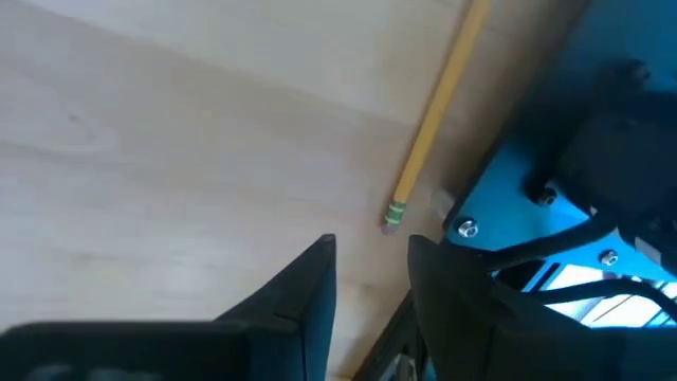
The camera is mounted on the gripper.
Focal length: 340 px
> Tell me how far into the scene point <379, 131> sits, measured from the camera.
5.8 inches.
> how about point <528, 277>, is it farther than 18 inches from the camera
Return a boolean.
False
> Estimate the camera's range to point <627, 186>.
4.3 inches.
